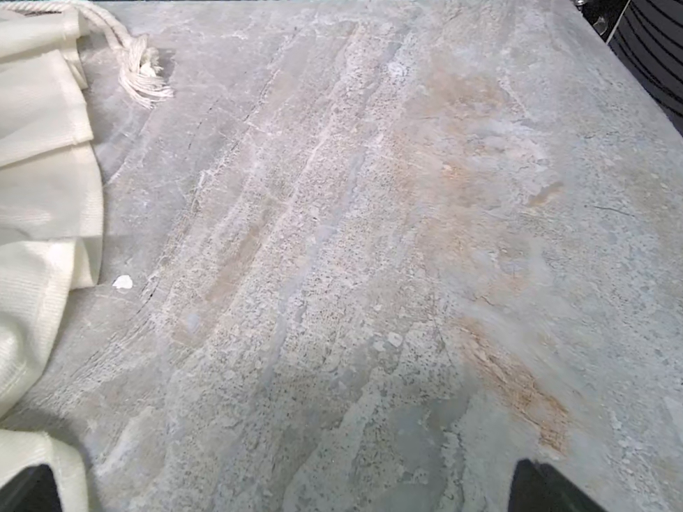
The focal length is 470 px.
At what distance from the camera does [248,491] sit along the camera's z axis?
0.552 feet

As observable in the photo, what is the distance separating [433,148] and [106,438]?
0.226 meters

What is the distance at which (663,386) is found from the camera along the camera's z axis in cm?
22.1

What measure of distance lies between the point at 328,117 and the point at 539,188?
12.7cm

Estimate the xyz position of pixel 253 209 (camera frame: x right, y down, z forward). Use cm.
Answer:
(-4.7, -2.3, 24.2)

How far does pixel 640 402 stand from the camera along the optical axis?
8.49 inches

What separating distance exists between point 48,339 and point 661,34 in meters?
0.485

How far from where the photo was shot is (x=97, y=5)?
35.6 cm

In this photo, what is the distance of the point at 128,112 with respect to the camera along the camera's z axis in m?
0.273

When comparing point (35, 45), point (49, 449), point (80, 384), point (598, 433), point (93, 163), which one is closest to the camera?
point (49, 449)

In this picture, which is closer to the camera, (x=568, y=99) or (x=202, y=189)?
(x=202, y=189)

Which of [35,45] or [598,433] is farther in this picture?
[35,45]

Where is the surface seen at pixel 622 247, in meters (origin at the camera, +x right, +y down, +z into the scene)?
(0.140, -0.006, 0.266)

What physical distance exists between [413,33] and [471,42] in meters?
0.044

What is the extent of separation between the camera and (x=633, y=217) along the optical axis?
28.0cm

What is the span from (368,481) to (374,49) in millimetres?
284

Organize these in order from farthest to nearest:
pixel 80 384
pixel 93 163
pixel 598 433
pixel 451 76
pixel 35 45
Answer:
pixel 451 76, pixel 35 45, pixel 93 163, pixel 598 433, pixel 80 384

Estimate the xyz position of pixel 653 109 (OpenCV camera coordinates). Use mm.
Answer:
(203, -93, 346)

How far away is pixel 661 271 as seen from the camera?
260 mm

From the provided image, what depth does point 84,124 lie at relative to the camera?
0.240 meters

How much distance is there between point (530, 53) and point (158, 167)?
288 millimetres

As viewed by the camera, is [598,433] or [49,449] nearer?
[49,449]

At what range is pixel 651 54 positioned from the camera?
42.5 centimetres
